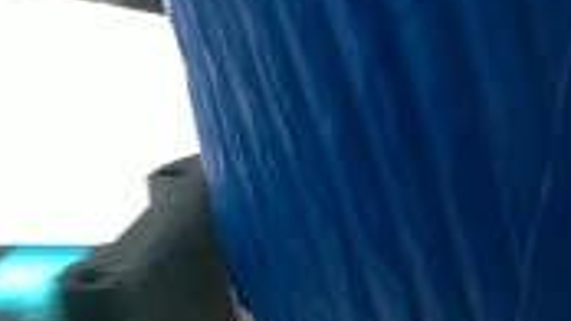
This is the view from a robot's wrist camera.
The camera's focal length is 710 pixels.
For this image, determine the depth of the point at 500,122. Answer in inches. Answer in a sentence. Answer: The depth is 2.2 inches.
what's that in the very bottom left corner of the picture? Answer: it's a blurry, bright cyan thing, but i can't tell exactly what it is.
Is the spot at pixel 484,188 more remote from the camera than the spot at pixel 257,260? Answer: no
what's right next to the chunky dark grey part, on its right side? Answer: a large blue surface with ridges is just to the right of it.
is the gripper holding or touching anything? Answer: the dark part looks like it's right up against a big blue ridged thing, but it's not clear if it's gripping it.
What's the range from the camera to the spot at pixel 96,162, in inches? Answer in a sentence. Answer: The camera is 13.5 inches from the spot at pixel 96,162.
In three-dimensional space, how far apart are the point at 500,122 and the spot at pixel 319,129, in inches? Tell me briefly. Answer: Looks like 0.7 inches.
